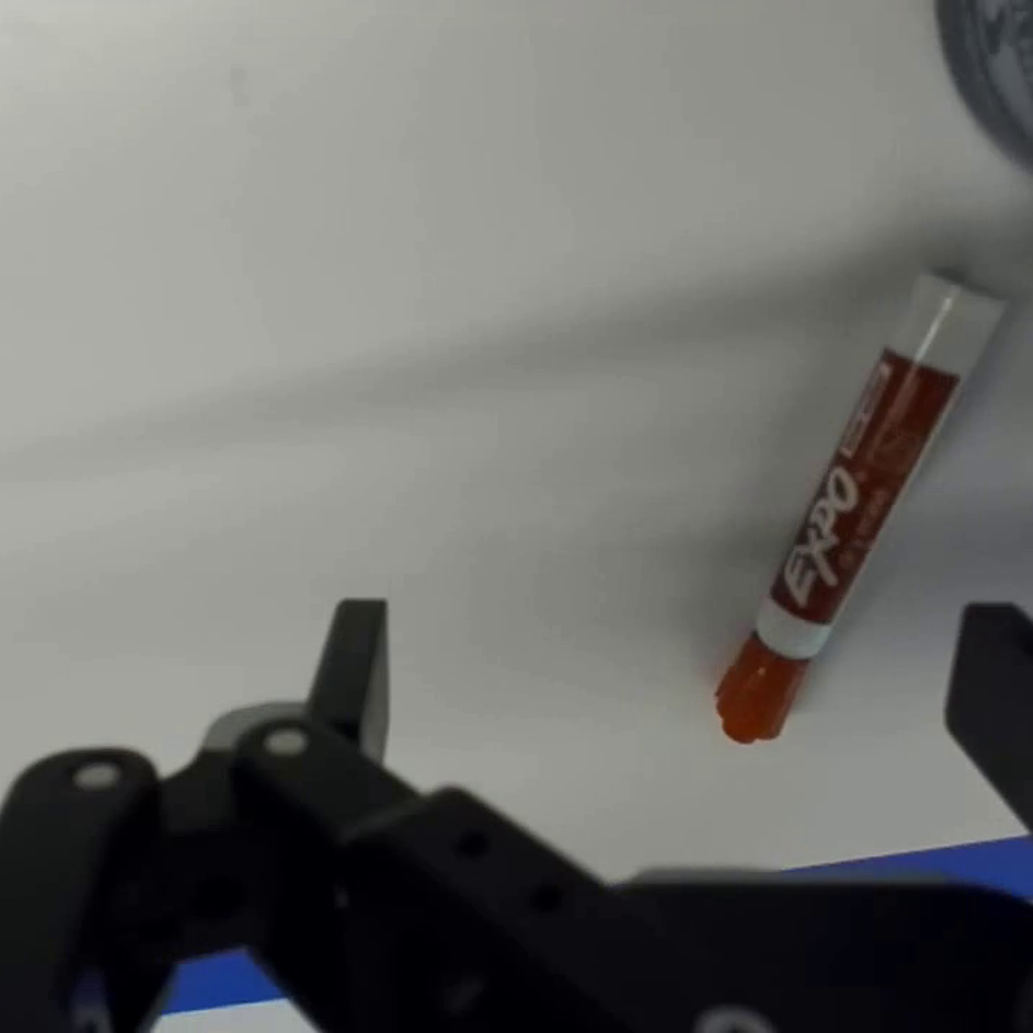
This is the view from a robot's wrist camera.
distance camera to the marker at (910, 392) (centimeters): 23.0
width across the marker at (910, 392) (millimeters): 17
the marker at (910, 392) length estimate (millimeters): 120
